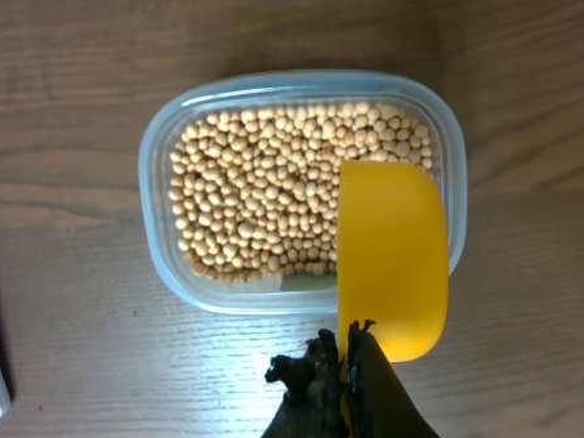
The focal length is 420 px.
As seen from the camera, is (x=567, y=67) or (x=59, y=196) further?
(x=59, y=196)

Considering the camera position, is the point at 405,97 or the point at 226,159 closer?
the point at 405,97

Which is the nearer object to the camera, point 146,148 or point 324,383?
point 324,383

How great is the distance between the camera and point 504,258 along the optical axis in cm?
27.4

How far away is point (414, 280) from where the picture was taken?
0.112m

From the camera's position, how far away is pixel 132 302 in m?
0.304

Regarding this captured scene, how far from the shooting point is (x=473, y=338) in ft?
0.941

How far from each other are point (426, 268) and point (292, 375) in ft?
0.172

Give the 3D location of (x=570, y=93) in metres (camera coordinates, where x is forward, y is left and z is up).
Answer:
(0.249, -0.177, 0.080)

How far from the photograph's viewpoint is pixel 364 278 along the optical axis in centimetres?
11.1

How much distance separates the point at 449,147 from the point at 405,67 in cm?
8.4

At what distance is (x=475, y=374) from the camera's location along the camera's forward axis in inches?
11.50

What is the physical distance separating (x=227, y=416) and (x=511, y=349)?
213mm

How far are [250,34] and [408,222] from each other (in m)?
0.195

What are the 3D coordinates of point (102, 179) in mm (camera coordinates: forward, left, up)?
(288, 124, 26)

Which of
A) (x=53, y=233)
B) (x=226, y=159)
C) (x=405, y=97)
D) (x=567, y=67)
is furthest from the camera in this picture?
(x=53, y=233)

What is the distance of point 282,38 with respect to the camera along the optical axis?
260 millimetres

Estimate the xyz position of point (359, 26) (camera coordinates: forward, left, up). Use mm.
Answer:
(254, -42, 119)

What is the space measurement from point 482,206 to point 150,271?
0.755 ft

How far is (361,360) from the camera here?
7.7cm

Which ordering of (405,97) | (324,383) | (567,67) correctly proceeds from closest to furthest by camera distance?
(324,383) < (405,97) < (567,67)

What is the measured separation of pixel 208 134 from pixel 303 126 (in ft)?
0.163

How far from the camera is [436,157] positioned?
0.684 feet
